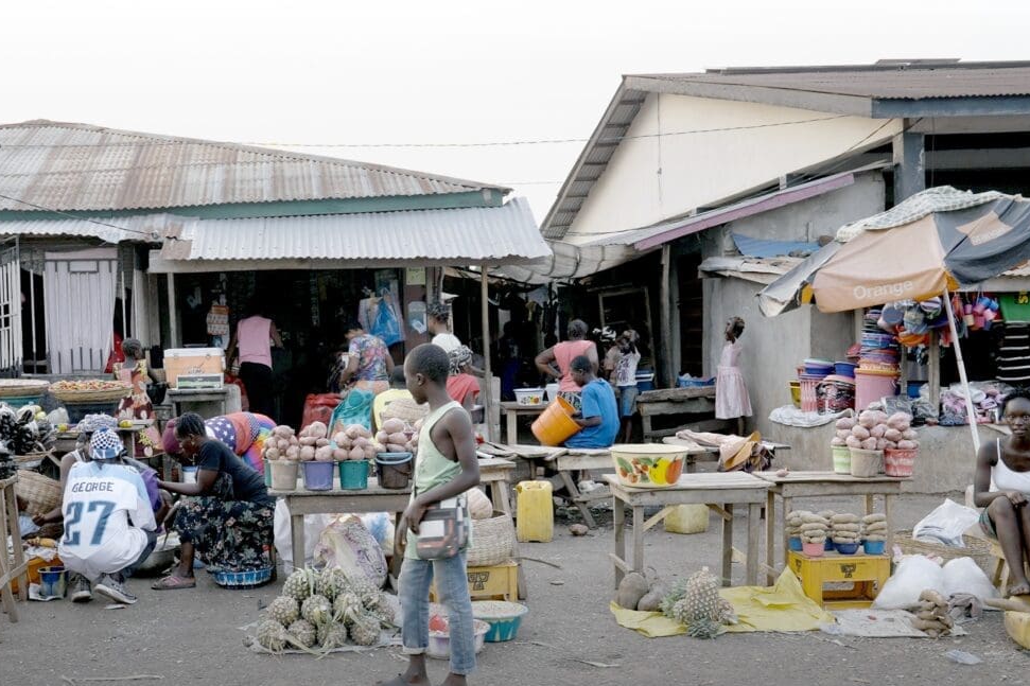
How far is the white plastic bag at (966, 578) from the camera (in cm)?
711.3
